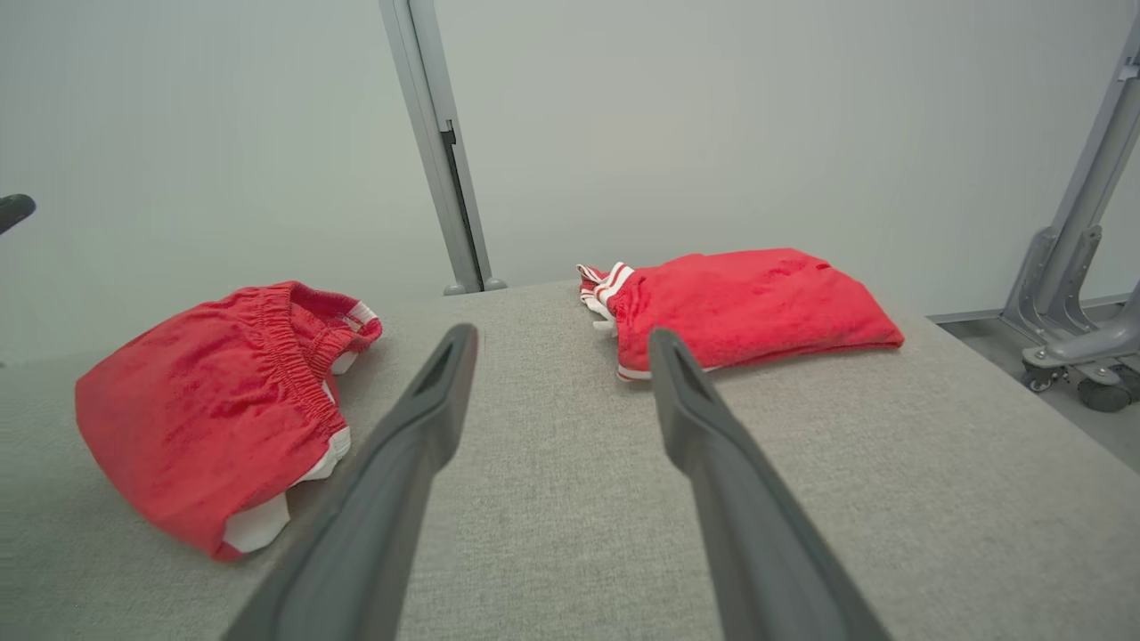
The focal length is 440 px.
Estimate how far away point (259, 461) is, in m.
0.209
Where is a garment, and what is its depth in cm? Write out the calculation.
Pixel: (207, 415)
Edge pixels: (134, 507), (322, 291)
Size in the image = √((322 - 134)² + (507 - 291)²) = 286 px
Physical size ≈ 15.8 cm
Distance from the camera = focal length · physical size / size in the image = 440 · 15.8 / 286 = 24.3 cm
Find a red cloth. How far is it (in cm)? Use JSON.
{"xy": [761, 305], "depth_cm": 30.6}
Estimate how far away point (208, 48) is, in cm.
56.0
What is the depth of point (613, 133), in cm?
64.0
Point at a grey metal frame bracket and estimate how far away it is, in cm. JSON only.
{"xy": [425, 87], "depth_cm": 60.6}
